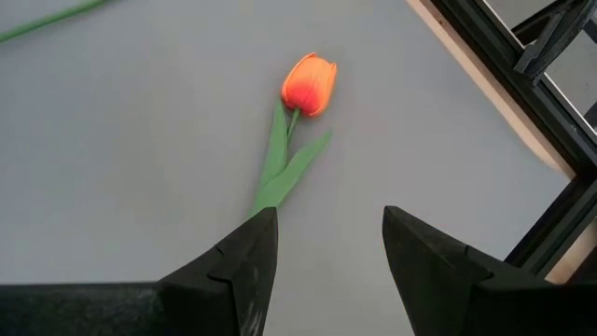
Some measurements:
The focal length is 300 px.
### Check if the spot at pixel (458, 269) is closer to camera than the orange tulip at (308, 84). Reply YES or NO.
YES

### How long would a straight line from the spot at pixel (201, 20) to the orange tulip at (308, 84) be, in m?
Approximately 0.10 metres

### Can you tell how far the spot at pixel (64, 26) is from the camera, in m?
Approximately 0.21 metres

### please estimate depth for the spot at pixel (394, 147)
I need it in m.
Approximately 0.24 metres

